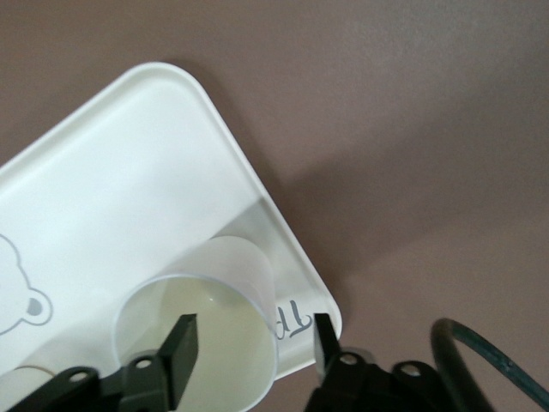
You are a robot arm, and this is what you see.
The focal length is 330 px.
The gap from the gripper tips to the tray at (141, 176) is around 124 millimeters.
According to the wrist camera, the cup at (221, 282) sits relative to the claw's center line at 30 millimeters up.
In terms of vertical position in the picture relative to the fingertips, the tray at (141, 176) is further up.
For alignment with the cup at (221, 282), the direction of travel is left.
